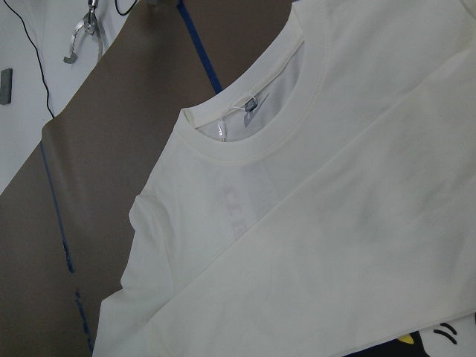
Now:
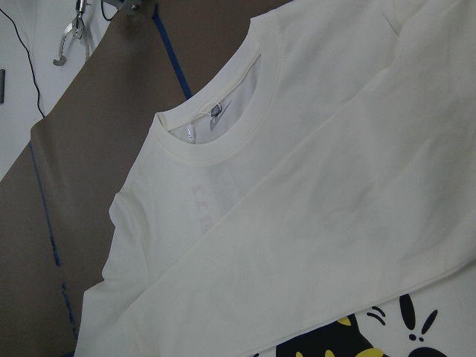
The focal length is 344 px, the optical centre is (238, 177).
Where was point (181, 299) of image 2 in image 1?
[211, 310]
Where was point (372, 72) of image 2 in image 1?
[439, 58]
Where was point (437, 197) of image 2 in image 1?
out of view
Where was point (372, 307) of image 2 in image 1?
[441, 324]
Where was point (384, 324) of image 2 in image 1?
[455, 343]
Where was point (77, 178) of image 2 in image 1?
[93, 180]
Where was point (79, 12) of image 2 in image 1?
[91, 6]
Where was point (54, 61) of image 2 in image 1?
[65, 58]
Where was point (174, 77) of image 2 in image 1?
[202, 70]
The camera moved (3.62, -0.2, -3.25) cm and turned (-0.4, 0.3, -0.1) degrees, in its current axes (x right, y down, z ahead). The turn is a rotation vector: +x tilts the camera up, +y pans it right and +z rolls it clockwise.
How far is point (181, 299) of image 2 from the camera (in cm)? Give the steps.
In image 1: (211, 310)
Lens distortion: small
Corrected for the turn = (211, 310) rotated by (0.4, -0.3, 0.1) degrees = (209, 307)
Disparity in x = 209 - 181 = 28 px
Pixels from centre = 209 - 238 = -29 px
Depth = (focal length * move right - pixels from centre * move ahead) / disparity = (344 * 3.62 - (-29) * (-3.25)) / 28 = (1245.28 - 94.25) / 28 = 1151.03 / 28 = 41.1 cm
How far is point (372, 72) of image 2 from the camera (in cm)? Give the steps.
In image 1: (439, 58)
Lens distortion: small
Corrected for the turn = (439, 58) rotated by (0.4, -0.3, 0.1) degrees = (437, 56)
Disparity in x = 437 - 372 = 65 px
Pixels from centre = 437 - 238 = 199 px
Depth = (focal length * move right - pixels from centre * move ahead) / disparity = (344 * 3.62 - 199 * (-3.25)) / 65 = (1245.28 - (-646.75)) / 65 = 1892.03 / 65 = 29.1 cm
